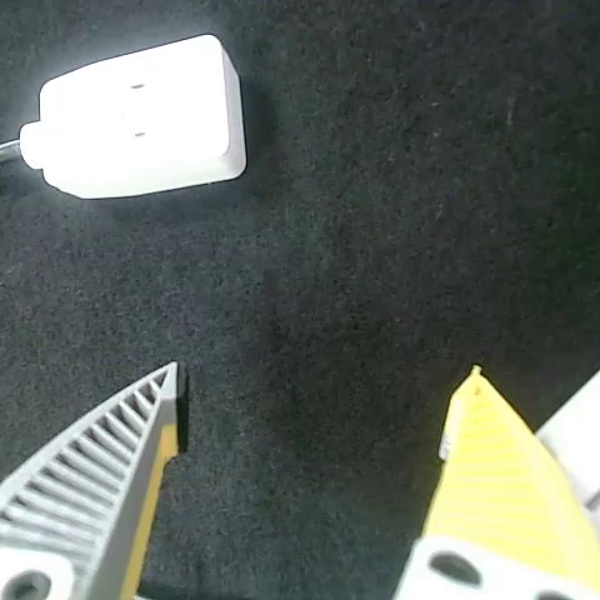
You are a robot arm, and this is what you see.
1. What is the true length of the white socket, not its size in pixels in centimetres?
5 cm
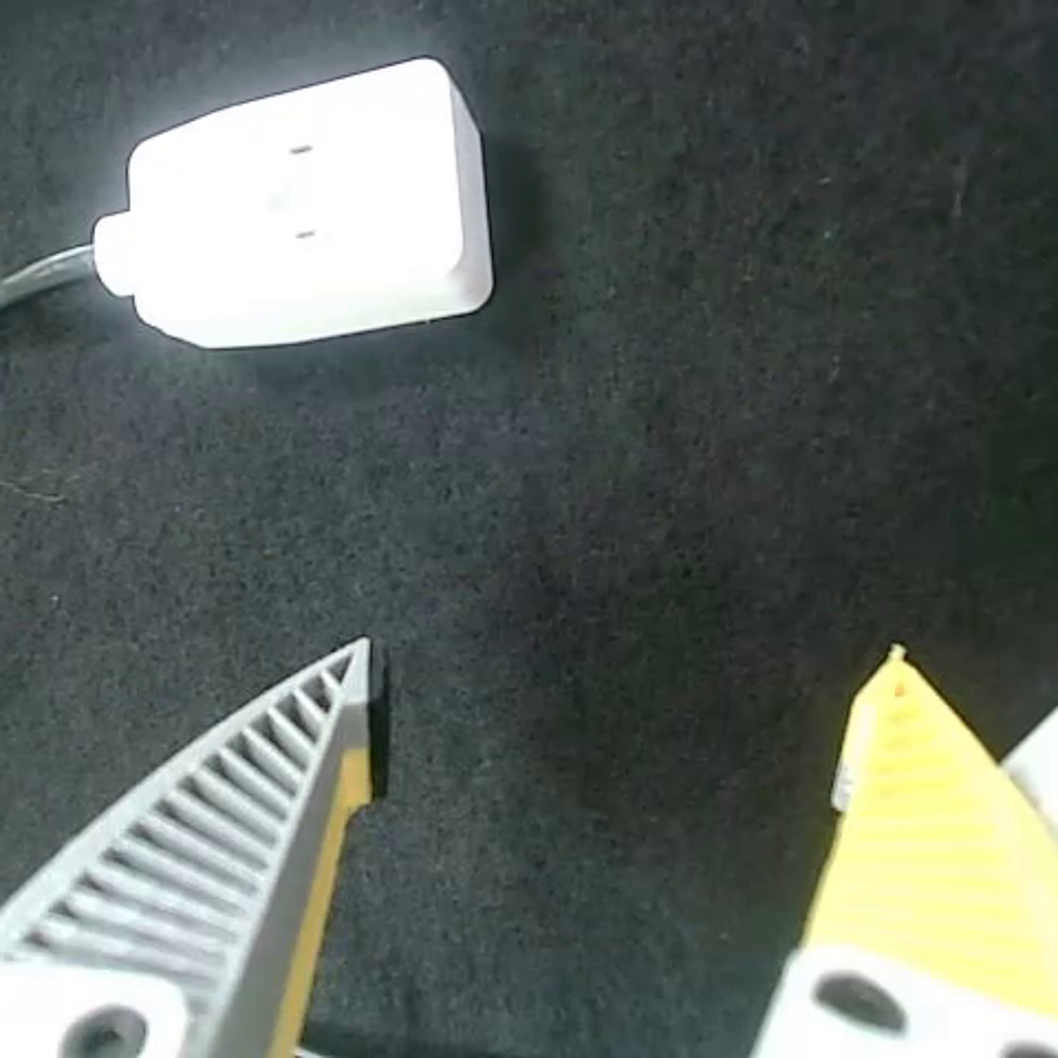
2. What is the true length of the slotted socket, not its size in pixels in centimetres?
5 cm
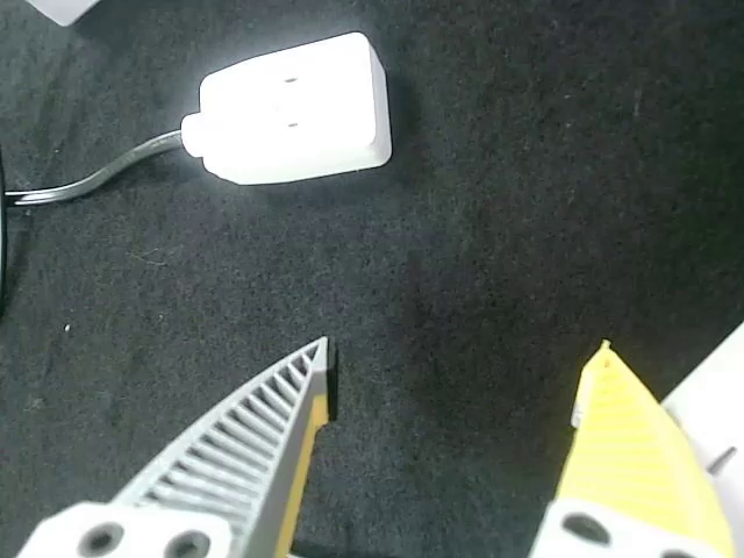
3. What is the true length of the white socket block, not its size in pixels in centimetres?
5 cm
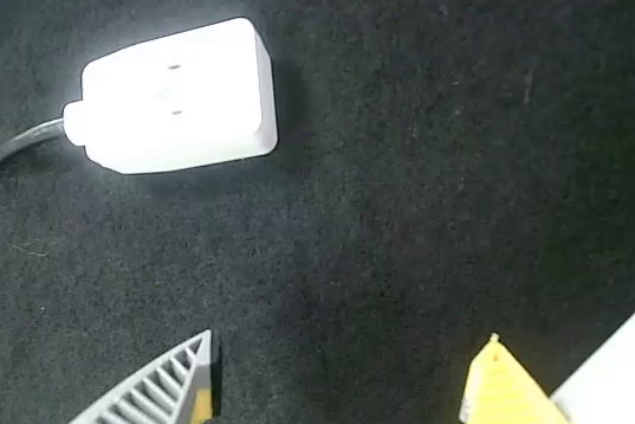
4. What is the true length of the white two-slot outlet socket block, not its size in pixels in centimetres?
5 cm
